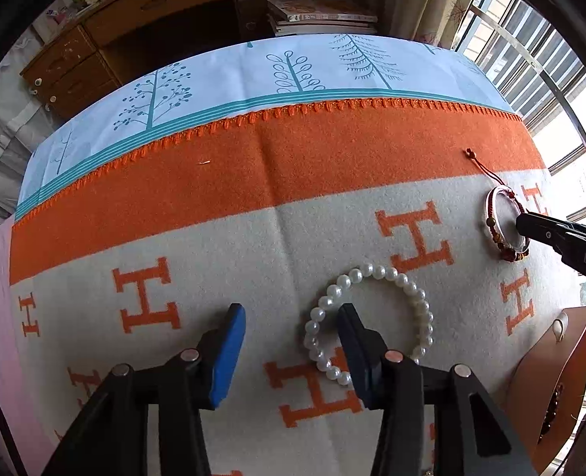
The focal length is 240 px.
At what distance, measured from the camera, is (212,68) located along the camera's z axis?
7.01 inches

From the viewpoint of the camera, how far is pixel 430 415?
0.347 feet

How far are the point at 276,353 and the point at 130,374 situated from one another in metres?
0.078

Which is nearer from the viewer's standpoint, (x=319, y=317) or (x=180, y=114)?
(x=319, y=317)

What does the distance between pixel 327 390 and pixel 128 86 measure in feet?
1.093

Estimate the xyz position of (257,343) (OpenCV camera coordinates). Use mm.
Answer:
(-19, 57, 120)

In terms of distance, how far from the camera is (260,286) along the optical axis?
0.128 meters

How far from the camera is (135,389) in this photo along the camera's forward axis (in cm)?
5.7

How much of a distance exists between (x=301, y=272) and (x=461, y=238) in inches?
4.47

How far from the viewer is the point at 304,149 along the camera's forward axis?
150 millimetres

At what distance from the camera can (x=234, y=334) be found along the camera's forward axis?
9.7 centimetres

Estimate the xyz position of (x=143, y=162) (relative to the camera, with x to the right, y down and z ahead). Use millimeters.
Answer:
(-111, -58, 149)

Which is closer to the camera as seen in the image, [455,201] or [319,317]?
[319,317]

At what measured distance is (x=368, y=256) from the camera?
0.434ft

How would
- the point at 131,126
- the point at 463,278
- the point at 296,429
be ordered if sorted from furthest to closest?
the point at 131,126
the point at 463,278
the point at 296,429

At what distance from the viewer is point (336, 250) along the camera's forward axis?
13.3cm

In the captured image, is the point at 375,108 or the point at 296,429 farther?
the point at 375,108

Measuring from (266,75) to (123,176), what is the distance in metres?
0.143

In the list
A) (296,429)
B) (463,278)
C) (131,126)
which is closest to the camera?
(296,429)

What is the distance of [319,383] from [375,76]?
9.64 inches

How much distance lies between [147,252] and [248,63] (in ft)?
0.607

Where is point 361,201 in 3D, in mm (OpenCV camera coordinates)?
(41, -23, 140)

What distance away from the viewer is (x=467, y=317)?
12.2cm
